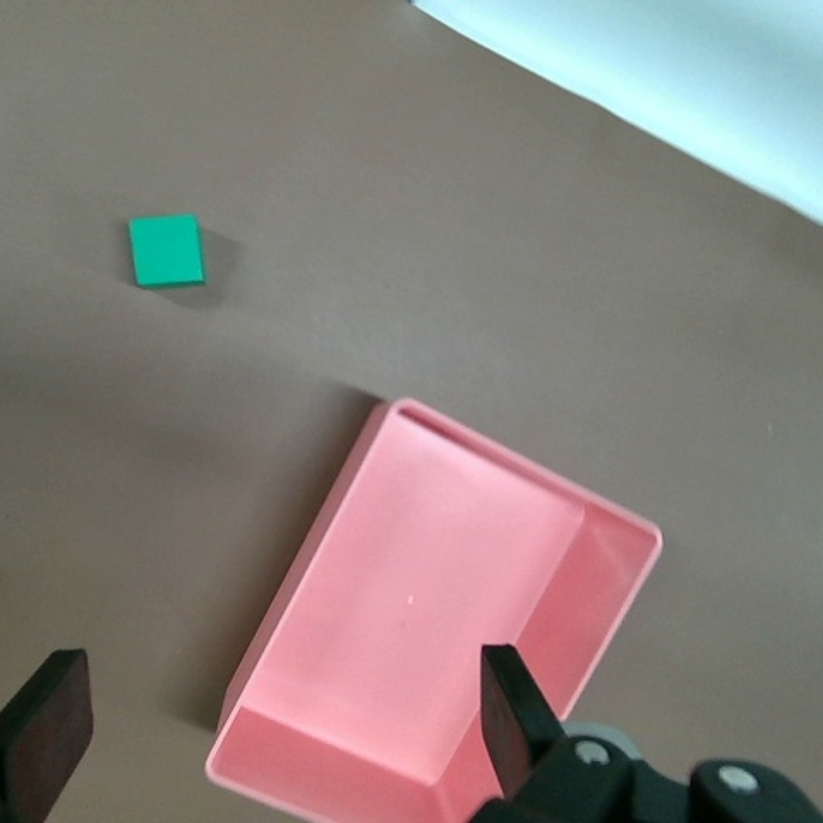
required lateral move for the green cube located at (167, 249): Left.
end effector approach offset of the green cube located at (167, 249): 35.0 centimetres.
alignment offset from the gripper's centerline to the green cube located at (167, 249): Left 10.7 centimetres / up 14.3 centimetres.
